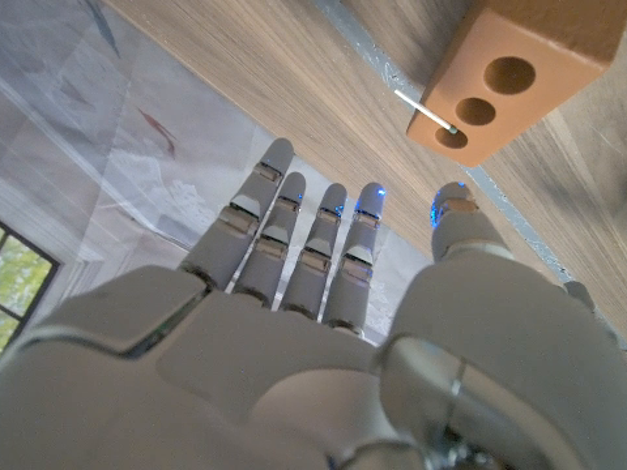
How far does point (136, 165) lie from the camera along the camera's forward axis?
1.192ft

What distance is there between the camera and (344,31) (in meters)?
0.21

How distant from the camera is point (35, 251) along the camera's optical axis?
12.98 inches

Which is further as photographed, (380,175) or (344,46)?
(380,175)

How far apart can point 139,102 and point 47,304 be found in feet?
0.81

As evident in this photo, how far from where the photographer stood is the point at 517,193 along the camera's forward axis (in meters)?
0.28

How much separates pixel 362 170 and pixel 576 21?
287mm

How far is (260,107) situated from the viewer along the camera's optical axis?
1.256 feet

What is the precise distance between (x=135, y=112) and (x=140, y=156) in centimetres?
4.7

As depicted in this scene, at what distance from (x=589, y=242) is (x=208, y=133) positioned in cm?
45.4

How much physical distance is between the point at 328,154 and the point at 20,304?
1.327ft

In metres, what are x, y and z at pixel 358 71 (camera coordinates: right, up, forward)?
(0.036, 0.121, 0.238)

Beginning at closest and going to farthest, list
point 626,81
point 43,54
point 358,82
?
1. point 626,81
2. point 358,82
3. point 43,54

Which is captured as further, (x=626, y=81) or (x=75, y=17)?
(x=75, y=17)

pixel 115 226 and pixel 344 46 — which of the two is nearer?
pixel 344 46

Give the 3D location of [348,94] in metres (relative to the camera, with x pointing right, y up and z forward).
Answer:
(0.032, 0.118, 0.270)

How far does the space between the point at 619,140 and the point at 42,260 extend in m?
0.53

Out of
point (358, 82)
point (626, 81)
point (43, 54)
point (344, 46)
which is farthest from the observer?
point (43, 54)

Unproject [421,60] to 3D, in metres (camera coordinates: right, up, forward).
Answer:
(0.072, 0.108, 0.200)

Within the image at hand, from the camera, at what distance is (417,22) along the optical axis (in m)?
0.18

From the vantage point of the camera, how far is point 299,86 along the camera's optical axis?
296mm

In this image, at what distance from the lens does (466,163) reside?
8.08 inches

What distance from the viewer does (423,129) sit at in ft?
0.64
